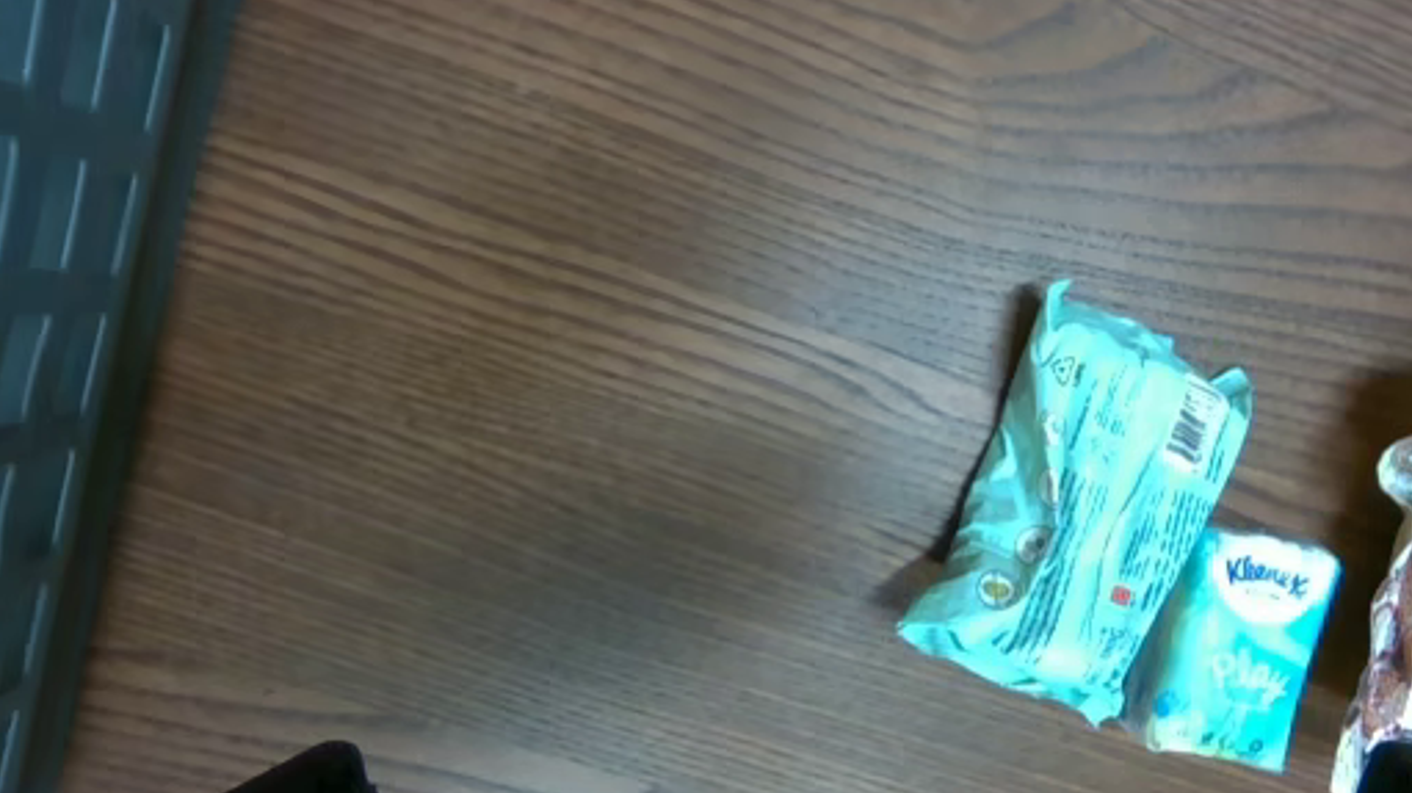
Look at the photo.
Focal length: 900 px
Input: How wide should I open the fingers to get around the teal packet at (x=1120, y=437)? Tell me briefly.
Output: Best guess: 6.9 cm.
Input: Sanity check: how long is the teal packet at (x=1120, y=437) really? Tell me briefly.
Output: 12.0 cm, roughly.
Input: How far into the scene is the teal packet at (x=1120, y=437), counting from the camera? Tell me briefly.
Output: 27.3 cm.
